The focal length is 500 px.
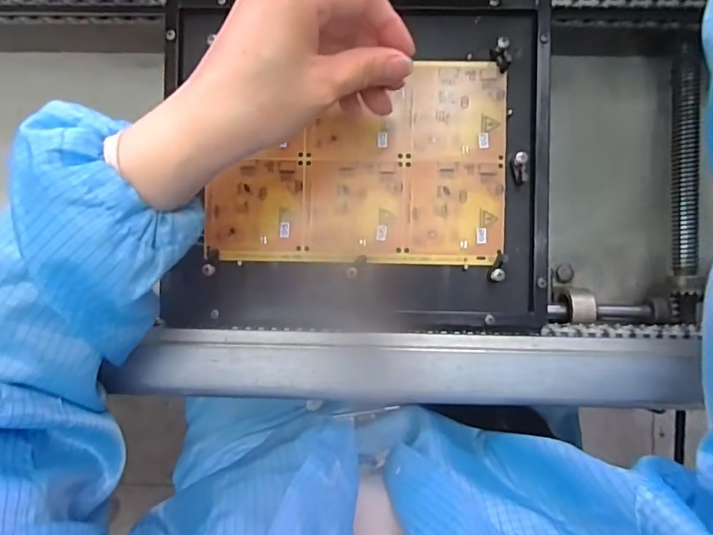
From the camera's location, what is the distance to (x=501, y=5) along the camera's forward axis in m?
0.347

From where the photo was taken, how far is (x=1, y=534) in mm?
213

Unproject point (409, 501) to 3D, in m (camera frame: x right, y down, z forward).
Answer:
(0.031, 0.136, 0.288)

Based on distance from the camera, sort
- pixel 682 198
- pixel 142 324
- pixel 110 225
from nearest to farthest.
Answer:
pixel 110 225, pixel 142 324, pixel 682 198

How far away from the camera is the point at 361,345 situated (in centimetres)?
34.9

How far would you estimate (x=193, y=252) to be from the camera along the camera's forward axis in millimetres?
349

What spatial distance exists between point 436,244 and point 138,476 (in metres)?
1.014

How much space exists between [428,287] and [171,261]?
0.178 m

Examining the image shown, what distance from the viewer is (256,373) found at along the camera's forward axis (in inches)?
13.51

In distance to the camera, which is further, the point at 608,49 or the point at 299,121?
the point at 608,49

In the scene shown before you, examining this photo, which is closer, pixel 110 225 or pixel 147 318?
pixel 110 225

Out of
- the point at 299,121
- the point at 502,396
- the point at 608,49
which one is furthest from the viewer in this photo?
the point at 608,49

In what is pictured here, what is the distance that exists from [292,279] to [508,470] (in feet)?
0.647

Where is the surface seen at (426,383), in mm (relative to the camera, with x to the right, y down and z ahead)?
(48, 80, 341)

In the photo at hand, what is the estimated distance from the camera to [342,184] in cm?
35.4

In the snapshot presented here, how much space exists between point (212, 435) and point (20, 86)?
16.33 inches

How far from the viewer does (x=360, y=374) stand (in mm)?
346

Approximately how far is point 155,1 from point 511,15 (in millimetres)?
260

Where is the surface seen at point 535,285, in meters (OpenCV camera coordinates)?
(0.124, 0.013, 0.344)

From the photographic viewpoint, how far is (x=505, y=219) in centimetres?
35.3

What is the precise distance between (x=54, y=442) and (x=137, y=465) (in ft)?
2.968

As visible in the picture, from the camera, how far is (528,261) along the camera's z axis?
1.145ft

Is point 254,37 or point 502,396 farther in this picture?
point 502,396
